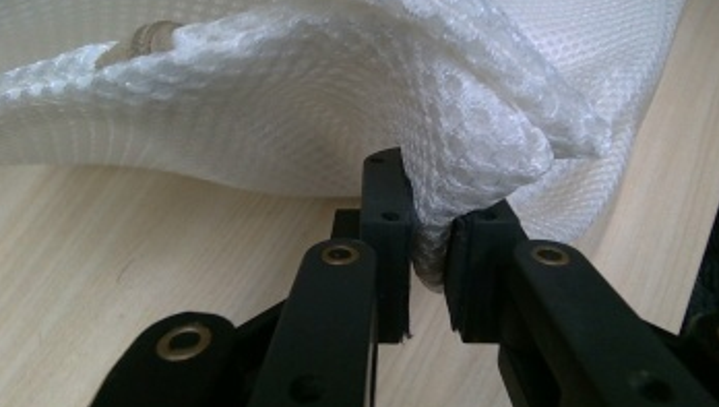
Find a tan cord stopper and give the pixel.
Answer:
(147,38)

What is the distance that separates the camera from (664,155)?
17.6 cm

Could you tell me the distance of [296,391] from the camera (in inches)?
2.04

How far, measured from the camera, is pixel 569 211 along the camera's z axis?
15.8 cm

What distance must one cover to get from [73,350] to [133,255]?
3.4 cm

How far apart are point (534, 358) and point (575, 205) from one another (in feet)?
0.345

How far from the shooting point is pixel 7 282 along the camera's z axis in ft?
0.524

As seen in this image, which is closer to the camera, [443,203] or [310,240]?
[443,203]

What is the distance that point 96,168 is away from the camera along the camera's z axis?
0.173m

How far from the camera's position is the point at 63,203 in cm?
16.8

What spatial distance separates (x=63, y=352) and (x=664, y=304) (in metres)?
0.208

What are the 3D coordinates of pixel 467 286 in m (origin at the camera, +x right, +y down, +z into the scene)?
(0.020, 0.015, 0.081)

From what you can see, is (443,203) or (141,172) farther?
(141,172)

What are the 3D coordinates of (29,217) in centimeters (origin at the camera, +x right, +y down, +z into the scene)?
(-11.6, 0.5, 16.6)

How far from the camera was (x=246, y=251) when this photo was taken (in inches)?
6.45

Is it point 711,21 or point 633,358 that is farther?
point 711,21

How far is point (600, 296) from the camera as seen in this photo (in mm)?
61
